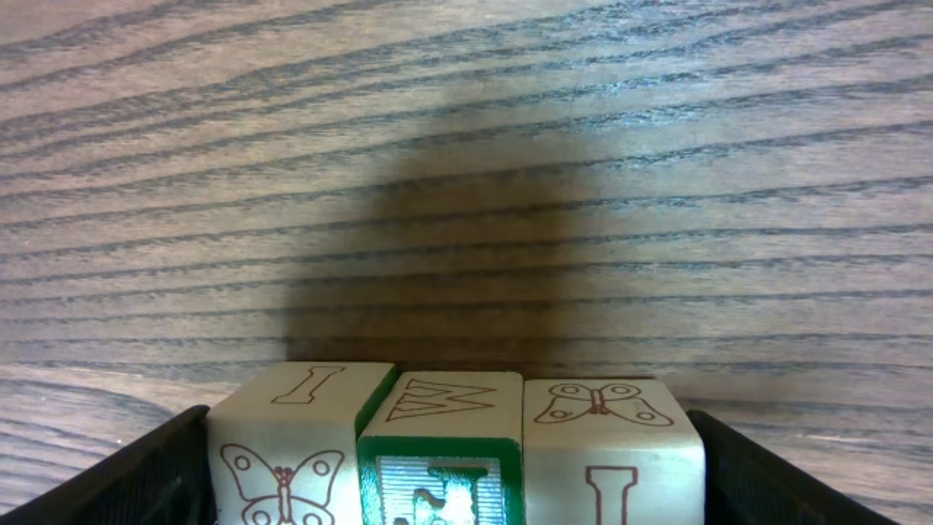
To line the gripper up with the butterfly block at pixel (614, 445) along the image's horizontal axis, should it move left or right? right
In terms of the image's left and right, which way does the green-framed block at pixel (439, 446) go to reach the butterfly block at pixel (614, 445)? right
